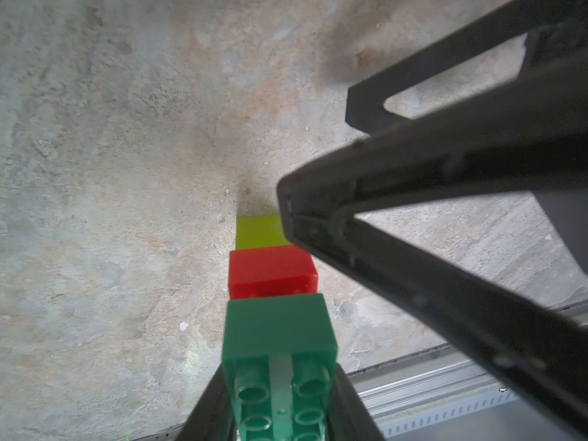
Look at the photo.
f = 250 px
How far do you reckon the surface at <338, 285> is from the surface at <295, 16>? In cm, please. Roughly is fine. It comes to 15 cm.
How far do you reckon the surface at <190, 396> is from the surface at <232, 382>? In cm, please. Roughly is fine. It comes to 21 cm.
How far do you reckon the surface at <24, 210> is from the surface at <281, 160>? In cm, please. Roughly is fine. It comes to 13 cm.
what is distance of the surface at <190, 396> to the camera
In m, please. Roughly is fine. Somewhere near 0.22 m.
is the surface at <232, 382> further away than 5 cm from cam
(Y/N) Y.
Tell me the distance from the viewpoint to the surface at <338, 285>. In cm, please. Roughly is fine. 18 cm, roughly.
